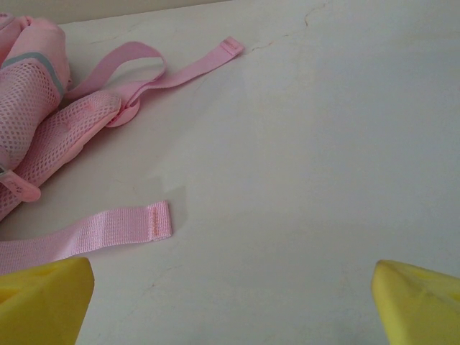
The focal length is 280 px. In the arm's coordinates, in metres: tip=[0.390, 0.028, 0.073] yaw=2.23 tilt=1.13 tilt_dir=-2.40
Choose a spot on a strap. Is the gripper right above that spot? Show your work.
Strap: at (125, 226)
Where the gripper would land: (251, 310)
Gap right in the image ≈ -0.078 m
Gap up in the image ≈ 0.051 m
Image right, in the arm's axes = (cos(yaw), sin(yaw)) = (cos(2.23), sin(2.23)) = (-0.612, 0.790)
Image up, in the arm's axes = (-sin(yaw), cos(yaw)) = (-0.790, -0.612)
Move = gap right × image right + gap up × image up = -0.078 × (-0.612, 0.790) + 0.051 × (-0.790, -0.612) = (0.007, -0.093) m
New position = tip + move = (0.390, 0.028) + (0.007, -0.093) = (0.397, -0.065) m
Distance to move = √(0.007² + (-0.093)²) = 0.093 m
Lined up (within 0.02 m)? 0.093 ≥ 0.02, so no
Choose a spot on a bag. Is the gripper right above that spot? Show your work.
Bag: at (39, 140)
Where the gripper would land: (251, 310)
Gap right in the image ≈ -0.159 m
Gap up in the image ≈ 0.120 m
Image right, in the arm's axes = (cos(yaw), sin(yaw)) = (cos(2.23), sin(2.23)) = (-0.612, 0.790)
Image up, in the arm's axes = (-sin(yaw), cos(yaw)) = (-0.790, -0.612)
Move = gap right × image right + gap up × image up = -0.159 × (-0.612, 0.790) + 0.120 × (-0.790, -0.612) = (0.003, -0.199) m
New position = tip + move = (0.390, 0.028) + (0.003, -0.199) = (0.393, -0.171) m
Distance to move = √(0.003² + (-0.199)²) = 0.199 m
Lined up (within 0.02 m)? 0.199 ≥ 0.02, so no
